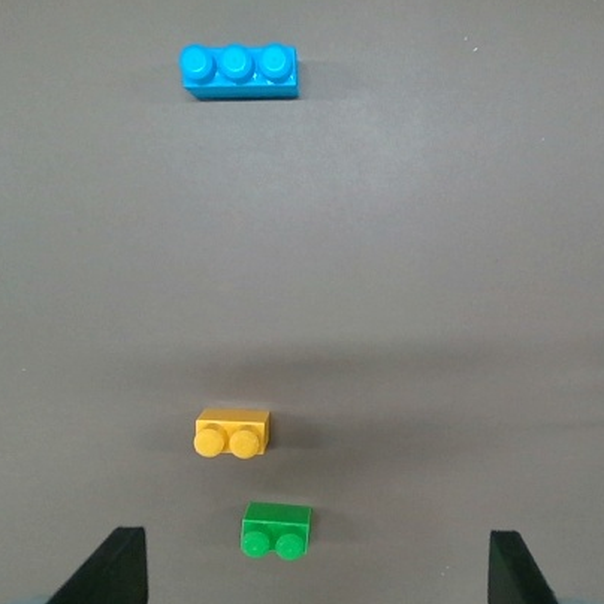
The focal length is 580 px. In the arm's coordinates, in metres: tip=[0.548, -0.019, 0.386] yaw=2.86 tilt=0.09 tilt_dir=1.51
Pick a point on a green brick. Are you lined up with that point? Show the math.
Green brick: at (274, 527)
Going straight down, the gripper lands at: (338, 314)
Offset right in the picture: about -0.064 m
Offset up in the picture: about -0.191 m
Picture right, in the arm's axes = (cos(yaw), sin(yaw)) = (cos(2.86), sin(2.86)) = (-0.961, 0.278)
Picture up, in the arm's axes = (-sin(yaw), cos(yaw)) = (-0.278, -0.961)
Move = offset right * picture right + offset up * picture up = -0.064 * (-0.961, 0.278) + (-0.191) * (-0.278, -0.961) = (0.115, 0.166) m
Goal = tip + move = (0.548, -0.019) + (0.115, 0.166) = (0.663, 0.147) m
Length of the move = sqrt(0.115^2 + 0.166^2) = 0.202 m
Lined up (within 0.02 m)? 0.202 >= 0.02, so no
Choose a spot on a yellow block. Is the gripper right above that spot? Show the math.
Yellow block: at (238, 432)
Going straight down, the gripper lands at: (338, 314)
Offset right in the picture: about -0.091 m
Offset up in the picture: about -0.096 m
Picture right, in the arm's axes = (cos(yaw), sin(yaw)) = (cos(2.86), sin(2.86)) = (-0.961, 0.278)
Picture up, in the arm's axes = (-sin(yaw), cos(yaw)) = (-0.278, -0.961)
Move = offset right * picture right + offset up * picture up = -0.091 * (-0.961, 0.278) + (-0.096) * (-0.278, -0.961) = (0.114, 0.067) m
Goal = tip + move = (0.548, -0.019) + (0.114, 0.067) = (0.662, 0.048) m
Length of the move = sqrt(0.114^2 + 0.067^2) = 0.132 m
Lined up (within 0.02 m)? 0.132 >= 0.02, so no
